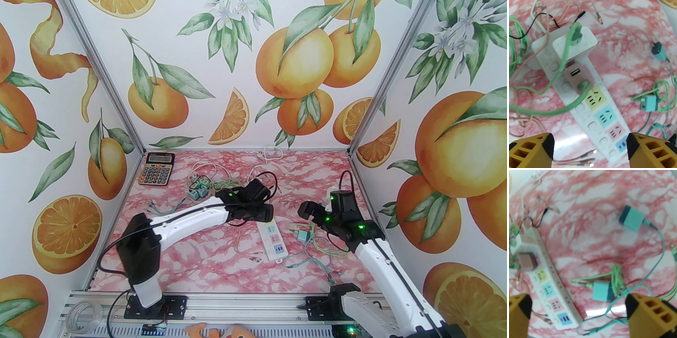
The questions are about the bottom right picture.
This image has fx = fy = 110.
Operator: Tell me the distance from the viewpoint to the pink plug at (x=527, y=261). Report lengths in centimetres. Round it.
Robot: 23cm
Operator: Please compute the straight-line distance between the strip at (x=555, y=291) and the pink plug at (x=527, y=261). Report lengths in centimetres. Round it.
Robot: 10cm
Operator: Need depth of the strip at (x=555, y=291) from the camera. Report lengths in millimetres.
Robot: 234mm
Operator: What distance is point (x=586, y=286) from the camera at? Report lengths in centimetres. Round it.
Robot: 24cm
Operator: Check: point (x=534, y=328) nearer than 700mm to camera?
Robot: yes
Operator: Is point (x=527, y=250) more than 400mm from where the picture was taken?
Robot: no
